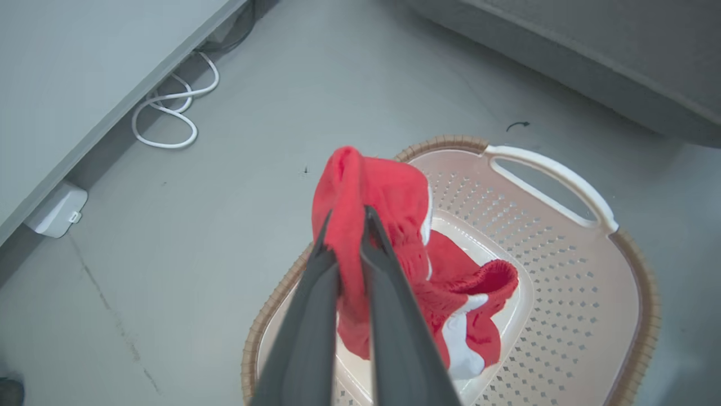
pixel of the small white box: (57,209)
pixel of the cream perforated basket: (562,293)
